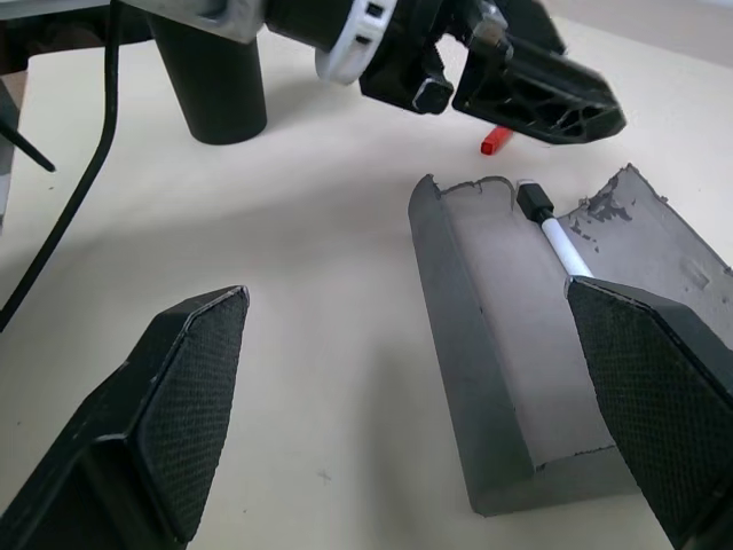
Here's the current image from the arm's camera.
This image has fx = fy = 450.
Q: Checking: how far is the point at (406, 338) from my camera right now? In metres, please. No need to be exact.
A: approximately 0.20 metres
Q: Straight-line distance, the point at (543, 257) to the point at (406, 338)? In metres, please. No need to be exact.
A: approximately 0.08 metres
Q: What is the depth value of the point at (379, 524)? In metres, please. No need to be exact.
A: approximately 0.15 metres
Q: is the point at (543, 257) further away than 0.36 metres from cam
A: no
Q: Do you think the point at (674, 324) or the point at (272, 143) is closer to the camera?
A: the point at (674, 324)
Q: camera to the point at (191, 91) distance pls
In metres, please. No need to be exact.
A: approximately 0.31 metres
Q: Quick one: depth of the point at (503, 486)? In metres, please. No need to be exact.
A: approximately 0.14 metres
